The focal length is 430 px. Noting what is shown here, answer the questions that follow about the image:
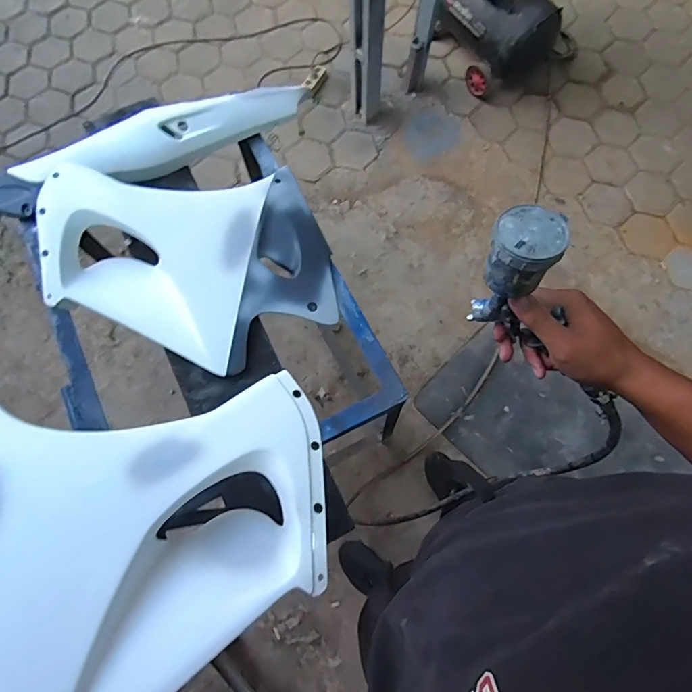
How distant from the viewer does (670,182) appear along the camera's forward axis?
1.706m

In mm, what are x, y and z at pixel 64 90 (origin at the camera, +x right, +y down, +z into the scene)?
(-1257, -1143, 1914)

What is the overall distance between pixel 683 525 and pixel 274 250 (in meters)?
0.790

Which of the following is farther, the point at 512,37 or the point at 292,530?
the point at 512,37

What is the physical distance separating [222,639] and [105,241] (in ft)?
3.862

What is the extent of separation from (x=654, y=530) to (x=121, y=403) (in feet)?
5.480

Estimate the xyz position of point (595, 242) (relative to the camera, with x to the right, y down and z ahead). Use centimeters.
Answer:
(98.7, -40.7, 169.3)

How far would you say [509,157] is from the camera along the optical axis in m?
1.775

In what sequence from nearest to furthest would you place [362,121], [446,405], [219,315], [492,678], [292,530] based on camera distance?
1. [492,678]
2. [292,530]
3. [219,315]
4. [446,405]
5. [362,121]

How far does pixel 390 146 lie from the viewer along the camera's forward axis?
1863 mm

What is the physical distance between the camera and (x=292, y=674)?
4.347 feet

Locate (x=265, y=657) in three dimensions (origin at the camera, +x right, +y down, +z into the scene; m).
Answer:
(-0.250, 0.971, 1.337)

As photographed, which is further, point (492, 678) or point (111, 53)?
point (111, 53)

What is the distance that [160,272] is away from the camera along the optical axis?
0.853 metres

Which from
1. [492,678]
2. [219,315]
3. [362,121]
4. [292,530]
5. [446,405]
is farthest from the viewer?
[362,121]

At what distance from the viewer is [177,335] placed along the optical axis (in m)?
0.816

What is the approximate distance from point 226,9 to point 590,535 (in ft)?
8.300

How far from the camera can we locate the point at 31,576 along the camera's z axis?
0.470m

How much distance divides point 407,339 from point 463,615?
4.437ft

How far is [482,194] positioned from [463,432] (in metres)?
0.992

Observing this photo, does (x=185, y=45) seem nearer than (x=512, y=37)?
No

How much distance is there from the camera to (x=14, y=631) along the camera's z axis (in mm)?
448

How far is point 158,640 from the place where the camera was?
1.648 ft
